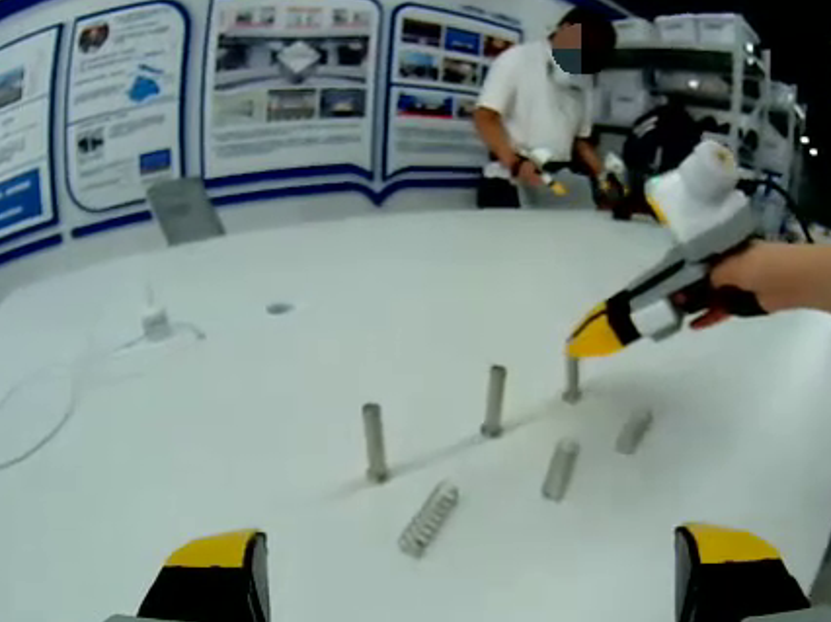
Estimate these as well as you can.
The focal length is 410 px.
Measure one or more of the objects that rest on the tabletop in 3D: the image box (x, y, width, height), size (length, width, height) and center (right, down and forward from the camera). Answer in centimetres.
1. metal cylinder post: [363, 404, 25, 80]; [1.3, 0.8, 5.8]; [-2.7, 8.7, 25.2] cm

